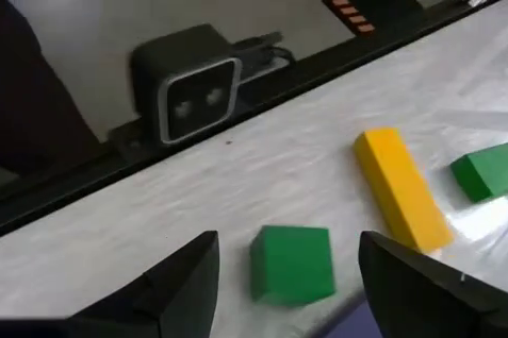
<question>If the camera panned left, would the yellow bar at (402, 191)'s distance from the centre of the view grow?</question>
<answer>yes</answer>
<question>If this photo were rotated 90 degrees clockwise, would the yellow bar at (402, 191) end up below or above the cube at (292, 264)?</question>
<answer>below</answer>
